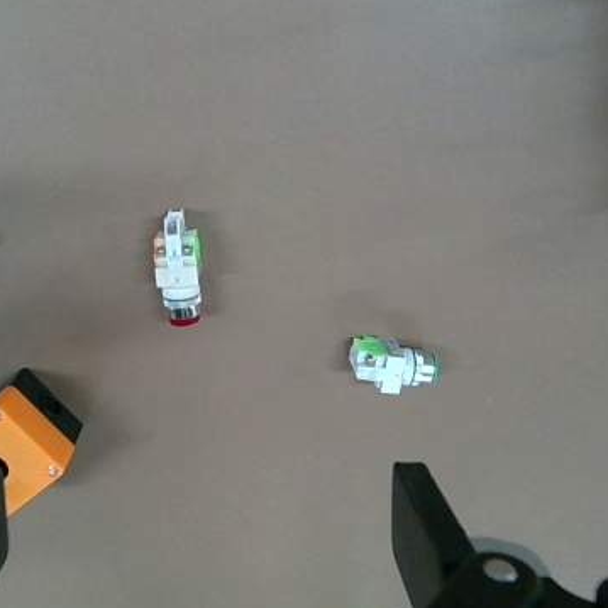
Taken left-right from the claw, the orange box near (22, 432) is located 0.15 metres to the left.
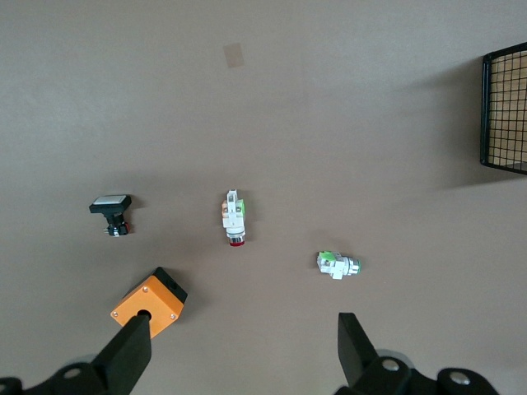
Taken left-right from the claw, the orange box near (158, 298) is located 0.15 metres to the left.
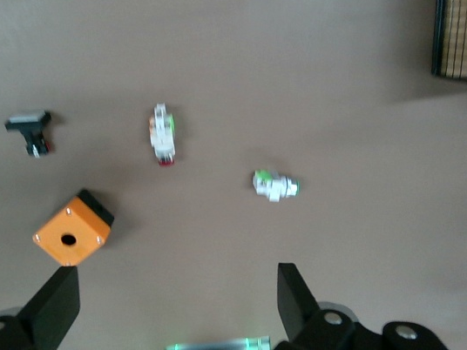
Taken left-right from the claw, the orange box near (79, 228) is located 0.16 metres to the left.
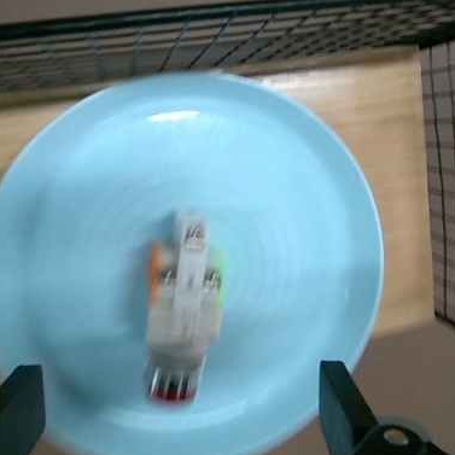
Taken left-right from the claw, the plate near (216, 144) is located 0.01 metres to the right.
